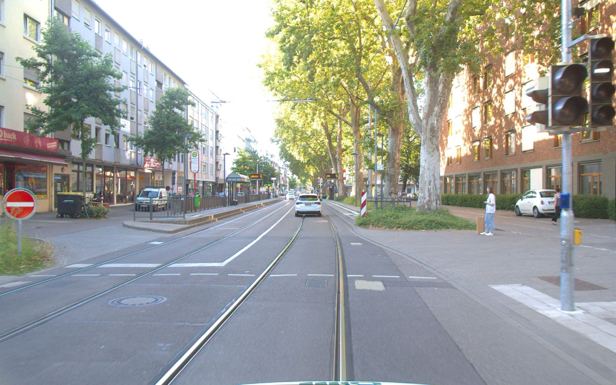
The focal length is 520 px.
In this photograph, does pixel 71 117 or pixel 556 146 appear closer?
pixel 71 117

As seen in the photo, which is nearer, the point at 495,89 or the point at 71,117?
the point at 71,117

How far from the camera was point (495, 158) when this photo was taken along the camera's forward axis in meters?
44.6

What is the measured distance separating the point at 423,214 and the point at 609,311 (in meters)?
14.5

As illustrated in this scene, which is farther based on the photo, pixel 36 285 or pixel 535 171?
pixel 535 171

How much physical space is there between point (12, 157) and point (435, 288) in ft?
83.8

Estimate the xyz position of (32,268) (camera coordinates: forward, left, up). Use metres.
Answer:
(10.58, 5.74, -1.53)

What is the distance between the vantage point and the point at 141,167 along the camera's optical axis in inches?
1847

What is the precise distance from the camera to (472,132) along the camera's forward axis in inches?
1994

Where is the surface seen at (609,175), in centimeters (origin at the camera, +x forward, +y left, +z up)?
(2801, -1602, 70)

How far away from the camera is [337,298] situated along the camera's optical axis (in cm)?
757

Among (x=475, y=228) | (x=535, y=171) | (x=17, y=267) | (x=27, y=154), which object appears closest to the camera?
(x=17, y=267)

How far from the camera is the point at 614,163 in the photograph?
27.6m

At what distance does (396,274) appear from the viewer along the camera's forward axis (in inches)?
392

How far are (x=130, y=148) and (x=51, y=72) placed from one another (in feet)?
69.3

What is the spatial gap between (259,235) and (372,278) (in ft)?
31.2

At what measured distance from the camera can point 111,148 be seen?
44.0 m

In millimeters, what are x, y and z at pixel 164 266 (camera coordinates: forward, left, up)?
(11081, 3180, -1573)

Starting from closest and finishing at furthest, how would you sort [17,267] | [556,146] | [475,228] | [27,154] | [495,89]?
1. [17,267]
2. [475,228]
3. [27,154]
4. [556,146]
5. [495,89]

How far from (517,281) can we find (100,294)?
7.00m

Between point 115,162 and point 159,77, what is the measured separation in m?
16.1

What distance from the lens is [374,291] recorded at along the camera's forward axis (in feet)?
26.8

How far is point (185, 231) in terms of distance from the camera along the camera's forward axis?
19.9 metres
